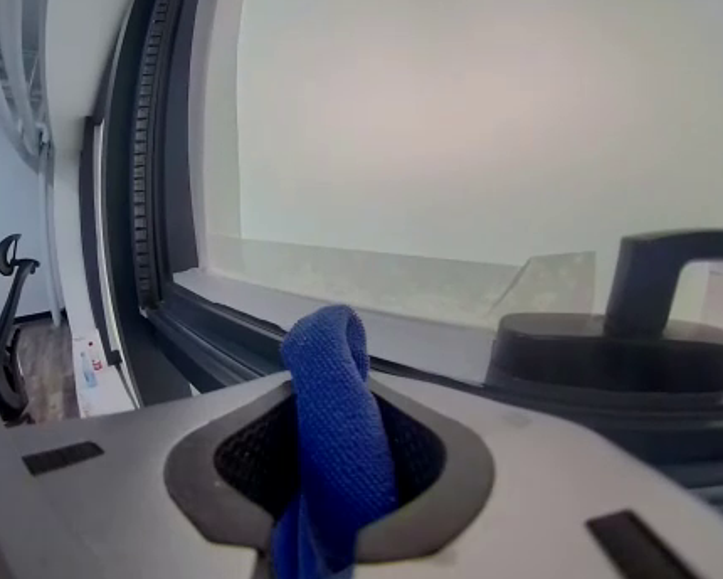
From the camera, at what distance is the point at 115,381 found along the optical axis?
1152 millimetres

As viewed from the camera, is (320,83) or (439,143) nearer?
(439,143)

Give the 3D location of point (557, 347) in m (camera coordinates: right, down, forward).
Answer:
(0.077, 0.025, 0.089)

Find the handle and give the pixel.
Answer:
(643, 280)

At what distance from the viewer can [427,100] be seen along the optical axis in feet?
0.401

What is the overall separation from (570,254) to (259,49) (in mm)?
306

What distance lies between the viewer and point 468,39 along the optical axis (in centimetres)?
9.9

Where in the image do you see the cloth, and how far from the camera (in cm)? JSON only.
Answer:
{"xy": [337, 443], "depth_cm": 7.5}

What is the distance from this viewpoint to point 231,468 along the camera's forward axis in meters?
0.062

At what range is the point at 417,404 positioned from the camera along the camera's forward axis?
0.081 m

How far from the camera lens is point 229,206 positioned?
0.241 m

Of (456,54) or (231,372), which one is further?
(231,372)

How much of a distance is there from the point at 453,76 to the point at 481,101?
2.3 cm

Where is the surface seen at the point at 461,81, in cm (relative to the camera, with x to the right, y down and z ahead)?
(5.9, -11.3, 11.0)

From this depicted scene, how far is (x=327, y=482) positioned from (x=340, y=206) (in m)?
0.156

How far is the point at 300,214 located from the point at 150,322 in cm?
23.5

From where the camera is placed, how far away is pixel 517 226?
12.0 centimetres

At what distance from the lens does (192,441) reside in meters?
0.056
